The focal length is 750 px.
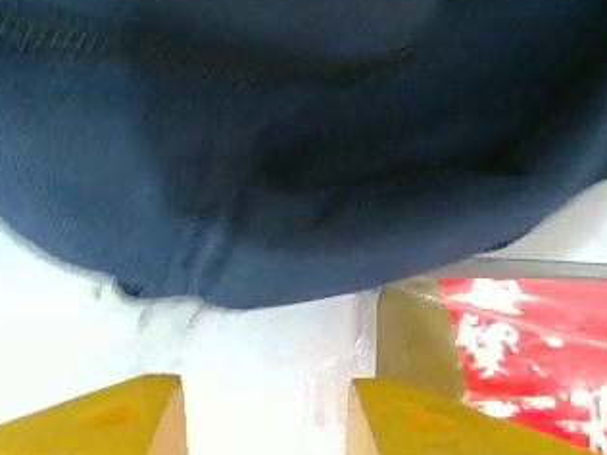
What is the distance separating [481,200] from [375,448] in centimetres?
8.5

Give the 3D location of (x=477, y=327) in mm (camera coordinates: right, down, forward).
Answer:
(36, 21, 161)

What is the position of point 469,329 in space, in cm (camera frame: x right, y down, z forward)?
(3.5, 2.1, 16.1)

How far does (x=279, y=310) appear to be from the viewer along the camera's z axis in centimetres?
18.4

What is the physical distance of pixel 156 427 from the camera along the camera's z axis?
77 mm

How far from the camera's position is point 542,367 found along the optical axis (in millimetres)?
159

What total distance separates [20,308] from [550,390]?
0.109m

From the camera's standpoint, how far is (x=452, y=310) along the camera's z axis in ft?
0.530

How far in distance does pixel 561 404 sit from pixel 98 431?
0.111 meters

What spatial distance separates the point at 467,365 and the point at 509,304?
0.051 ft

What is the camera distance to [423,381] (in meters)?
0.160

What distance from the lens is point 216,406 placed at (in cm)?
17.3

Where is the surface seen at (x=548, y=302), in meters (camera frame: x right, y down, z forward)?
(0.050, 0.015, 0.159)

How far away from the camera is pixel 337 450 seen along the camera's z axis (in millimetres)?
191

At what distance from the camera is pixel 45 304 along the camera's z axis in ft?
0.501

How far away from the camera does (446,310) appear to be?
16.2 centimetres
